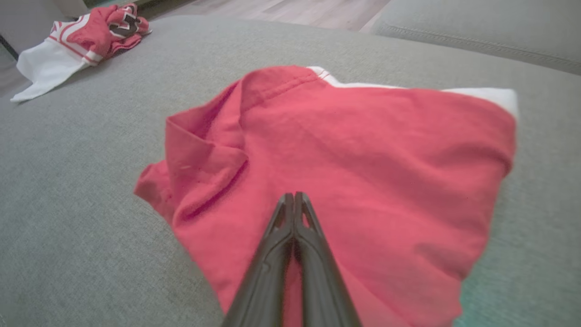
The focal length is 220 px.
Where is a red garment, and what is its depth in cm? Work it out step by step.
Pixel: (362, 145)
Opposite edges: (140, 176), (492, 212)
Span in pixels = √((492 − 140)² + (212 − 176)²) = 354 px
Real span ≈ 16.6 cm
Depth = focal length × real span ÷ span in pixels = 220 × 16.6 ÷ 354 = 10.3 cm
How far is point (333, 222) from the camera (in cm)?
10.0
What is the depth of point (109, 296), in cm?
12.8
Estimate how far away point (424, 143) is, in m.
0.10
